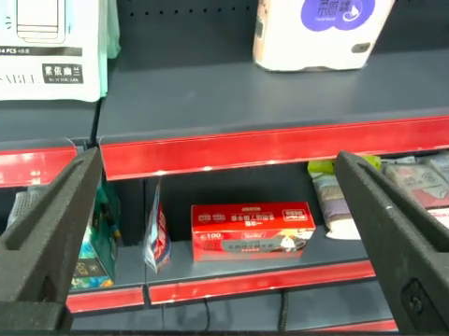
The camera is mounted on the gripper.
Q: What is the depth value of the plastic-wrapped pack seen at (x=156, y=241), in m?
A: 0.567 m.
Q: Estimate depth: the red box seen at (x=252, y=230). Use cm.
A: 59.0 cm.
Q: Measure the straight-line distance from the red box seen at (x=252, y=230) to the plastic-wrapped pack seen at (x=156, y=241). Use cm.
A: 18.3 cm.
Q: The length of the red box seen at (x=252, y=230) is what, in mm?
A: 236 mm.
